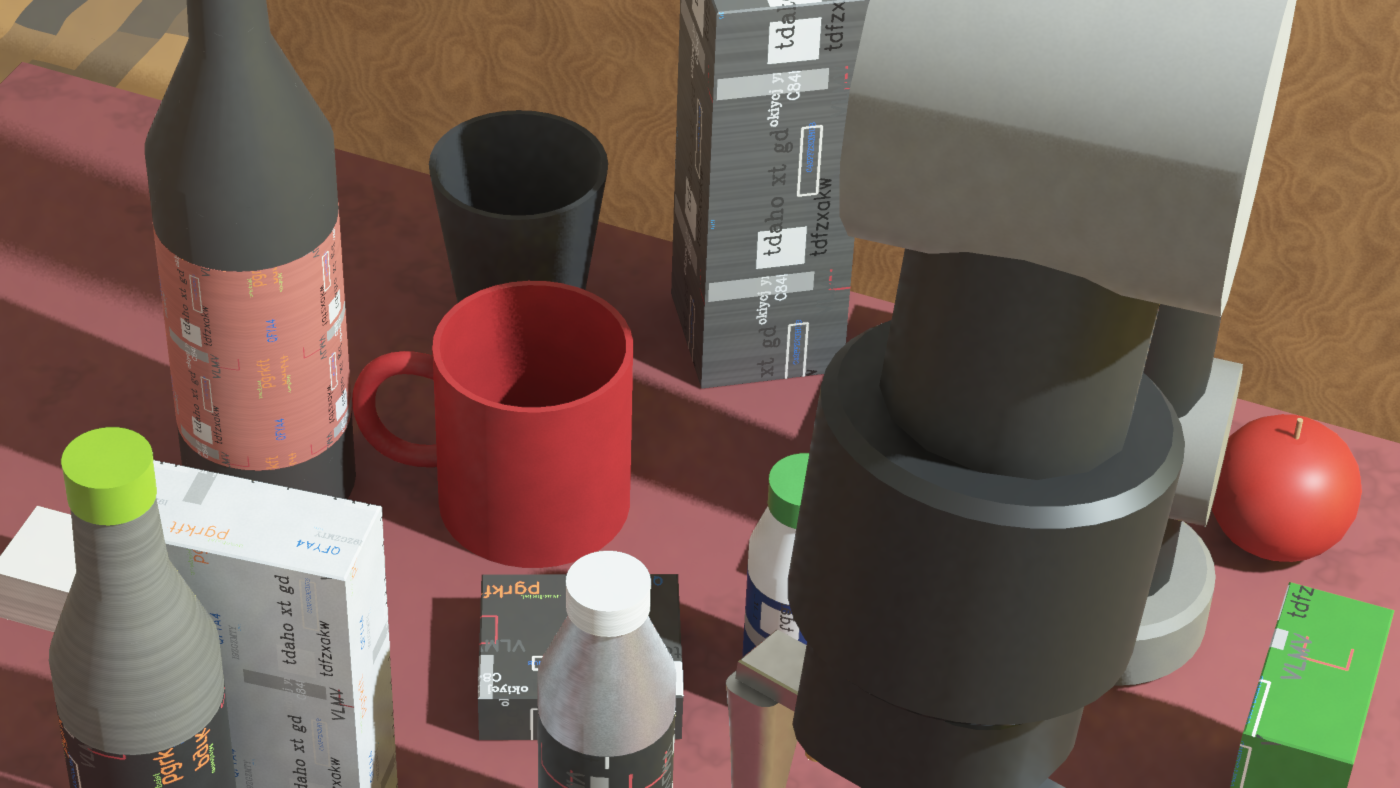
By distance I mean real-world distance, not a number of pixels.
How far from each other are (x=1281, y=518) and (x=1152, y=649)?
0.088 meters

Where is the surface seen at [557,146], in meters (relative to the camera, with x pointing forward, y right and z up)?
(1.379, -0.067, 0.116)

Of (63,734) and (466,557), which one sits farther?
(466,557)

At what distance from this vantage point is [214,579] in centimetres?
106.7

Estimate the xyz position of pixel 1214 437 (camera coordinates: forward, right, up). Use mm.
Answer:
(1155, 201, -17)

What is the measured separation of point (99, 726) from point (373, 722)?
125 millimetres

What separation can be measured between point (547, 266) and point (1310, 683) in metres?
0.415

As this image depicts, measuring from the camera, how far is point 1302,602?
1139mm

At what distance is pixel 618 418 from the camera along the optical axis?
125.0cm

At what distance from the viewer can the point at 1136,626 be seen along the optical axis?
0.609m

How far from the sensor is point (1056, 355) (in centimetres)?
56.0

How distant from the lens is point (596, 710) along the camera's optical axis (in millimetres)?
1061

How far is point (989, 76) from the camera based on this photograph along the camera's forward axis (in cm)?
52.8

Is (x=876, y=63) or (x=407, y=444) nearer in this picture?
(x=876, y=63)

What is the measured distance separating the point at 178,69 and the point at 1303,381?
783 mm

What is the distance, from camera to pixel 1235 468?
1269mm

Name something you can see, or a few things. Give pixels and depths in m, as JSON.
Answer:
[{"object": "mug", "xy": [514, 455], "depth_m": 1.235}, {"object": "cup", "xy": [518, 183], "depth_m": 1.395}]

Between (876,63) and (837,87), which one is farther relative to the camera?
(837,87)
